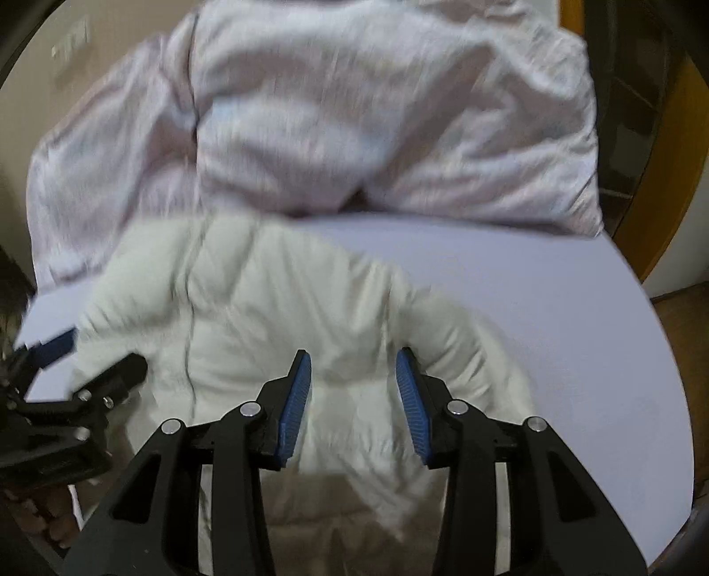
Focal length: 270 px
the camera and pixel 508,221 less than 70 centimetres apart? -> Yep
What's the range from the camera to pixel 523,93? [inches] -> 7.6 inches
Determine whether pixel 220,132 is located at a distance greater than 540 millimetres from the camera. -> Nope
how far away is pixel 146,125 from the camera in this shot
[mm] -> 233 millimetres
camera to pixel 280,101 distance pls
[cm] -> 23.9 centimetres
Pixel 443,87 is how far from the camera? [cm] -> 20.4 centimetres
